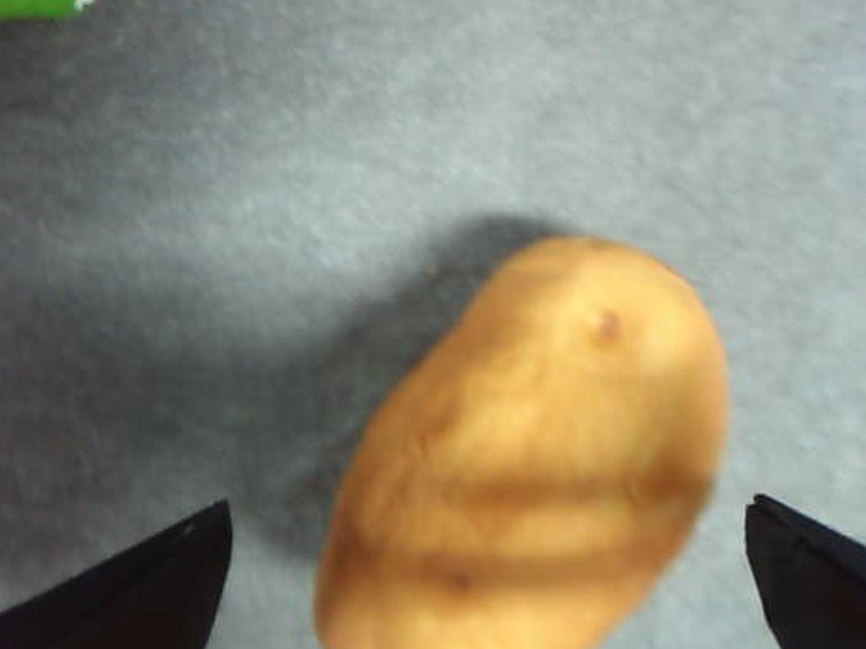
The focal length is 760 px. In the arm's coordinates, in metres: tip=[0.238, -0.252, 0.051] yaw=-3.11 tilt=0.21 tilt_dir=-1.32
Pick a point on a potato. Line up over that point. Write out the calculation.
Potato: pixel (529, 472)
Spot straight below the gripper: (490, 524)
Offset right in the image: about 0.007 m
Offset up in the image: about 0.012 m
Image right, in the arm's axes = (cos(yaw), sin(yaw)) = (cos(-3.11), sin(-3.11)) = (-1.000, -0.032)
Image up, in the arm's axes = (-sin(yaw), cos(yaw)) = (0.032, -1.000)
Move = offset right * image right + offset up * image up = 0.007 * (-1.000, -0.032) + 0.012 * (0.032, -1.000) = (-0.007, -0.012) m
New position = tip + move = (0.238, -0.252) + (-0.007, -0.012) = (0.231, -0.264) m
Distance to move = sqrt((-0.007)^2 + (-0.012)^2) = 0.014 m
Lined up to begin with (within 0.02 m)? 0.014 < 0.02, so yes
